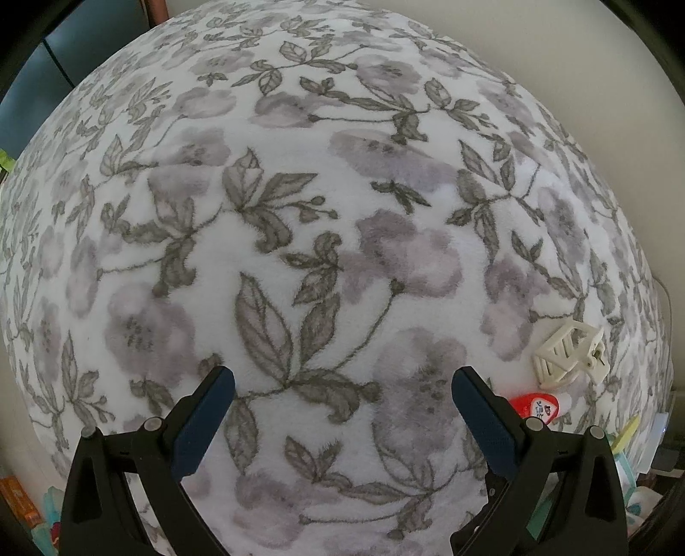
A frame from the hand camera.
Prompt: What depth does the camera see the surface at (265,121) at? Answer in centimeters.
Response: 15.3

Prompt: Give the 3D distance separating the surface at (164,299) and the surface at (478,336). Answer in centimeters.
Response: 18.5

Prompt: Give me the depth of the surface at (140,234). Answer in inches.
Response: 5.2

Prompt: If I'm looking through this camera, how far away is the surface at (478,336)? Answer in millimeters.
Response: 141

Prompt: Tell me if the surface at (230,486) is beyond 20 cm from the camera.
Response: No

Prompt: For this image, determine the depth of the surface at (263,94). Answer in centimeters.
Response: 15.9

